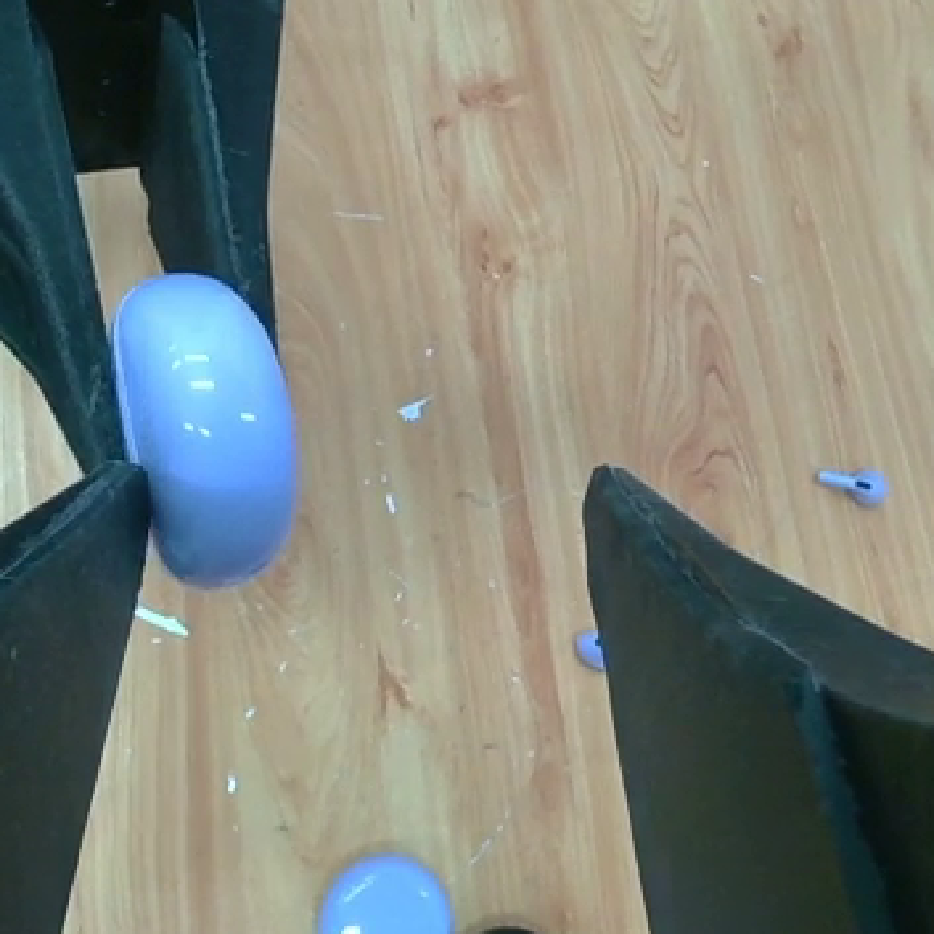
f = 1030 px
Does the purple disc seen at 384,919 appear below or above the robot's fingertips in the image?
below
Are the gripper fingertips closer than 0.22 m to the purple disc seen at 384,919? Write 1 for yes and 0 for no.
0
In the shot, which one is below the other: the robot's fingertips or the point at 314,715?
the point at 314,715
